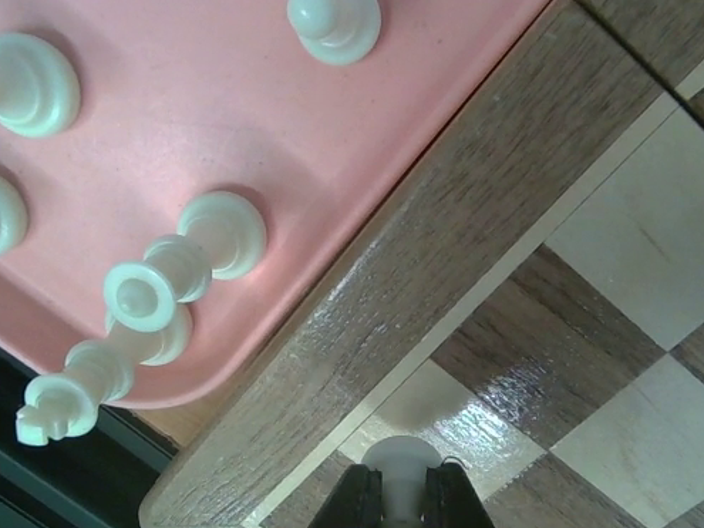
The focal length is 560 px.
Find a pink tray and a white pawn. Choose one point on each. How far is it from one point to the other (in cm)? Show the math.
Pink tray: at (205, 96), depth ~ 11.2 cm
White pawn: at (22, 81), depth ~ 10.5 cm
Offset in the image plane ~ 3.3 cm
Depth offset = 11.2 - 10.5 = 0.7 cm
Distance = sqrt(offset in the image plane**2 + depth offset**2) = sqrt(3.3**2 + 0.7**2) = 3.4 cm
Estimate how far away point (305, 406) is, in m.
0.11
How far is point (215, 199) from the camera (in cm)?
11.6
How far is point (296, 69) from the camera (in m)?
0.11
